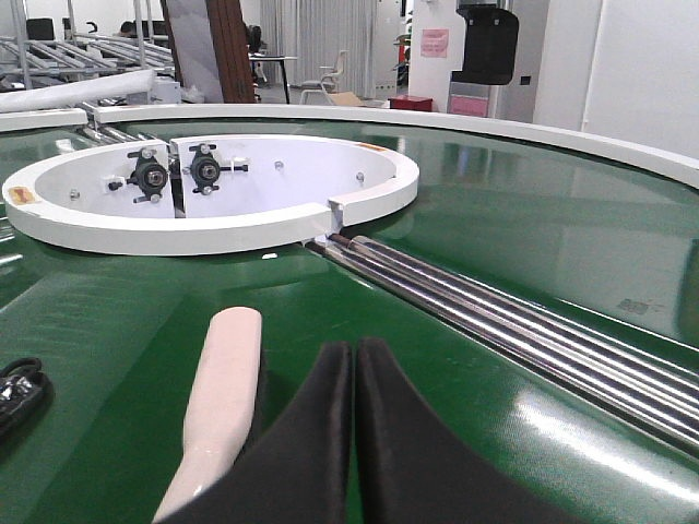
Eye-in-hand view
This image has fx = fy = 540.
Operator: What's the range from the camera to the spot at pixel 617,341 in cm?
Robot: 47.7 cm.
Operator: Give me the range from the camera to the spot at pixel 237,82. Report lengths in cm.
Robot: 202.2 cm.
Operator: Check: the spot at pixel 659,201 nearer than 200 cm to camera? (Y/N)
Robot: Y.
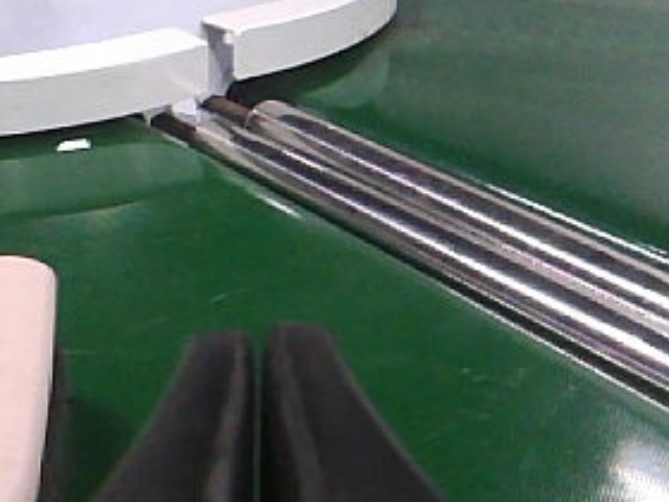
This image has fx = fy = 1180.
Operator: What's the range from the camera to the spot at pixel 402,44 in cm?
Robot: 83.2 cm.
Operator: Give me the range from the camera to the spot at pixel 536,362. Report lengths in cm.
Robot: 46.5 cm.
Operator: Check: the spot at pixel 388,350 nearer than 30 cm to camera? (Y/N)
Robot: N.
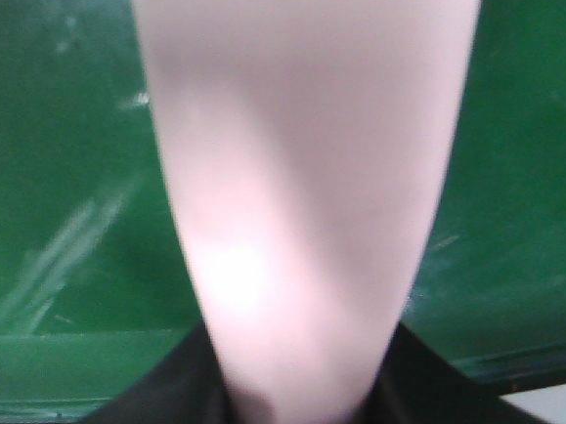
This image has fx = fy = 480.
Operator: What's the range from the camera to the spot at pixel 111,166 in cm?
Robot: 14.4 cm.
Operator: Give me the range from the camera to the spot at pixel 188,288. Report lengths in cm.
Robot: 16.6 cm.
Operator: Check: the spot at pixel 371,41 nearer than 8 cm to camera? (Y/N)
Robot: Y.
